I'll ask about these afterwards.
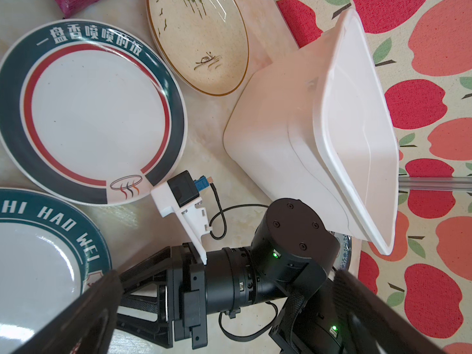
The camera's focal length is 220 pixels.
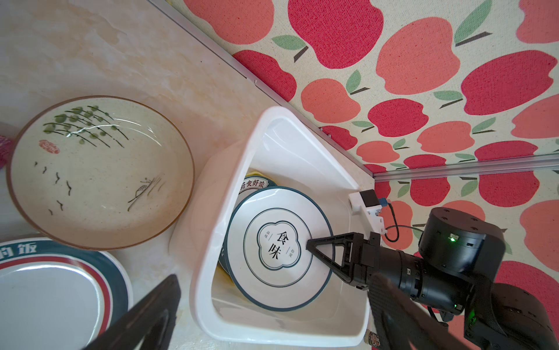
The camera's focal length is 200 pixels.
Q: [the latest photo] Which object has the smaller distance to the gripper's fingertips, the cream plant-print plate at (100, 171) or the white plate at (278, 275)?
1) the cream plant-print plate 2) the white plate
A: 2) the white plate
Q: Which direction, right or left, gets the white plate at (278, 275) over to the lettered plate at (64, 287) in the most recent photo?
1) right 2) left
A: 2) left
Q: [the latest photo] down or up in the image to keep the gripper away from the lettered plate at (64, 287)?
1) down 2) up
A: 2) up
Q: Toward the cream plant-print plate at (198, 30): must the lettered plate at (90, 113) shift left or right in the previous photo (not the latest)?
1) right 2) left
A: 1) right
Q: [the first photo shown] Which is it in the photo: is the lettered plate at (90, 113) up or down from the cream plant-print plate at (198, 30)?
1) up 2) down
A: 2) down
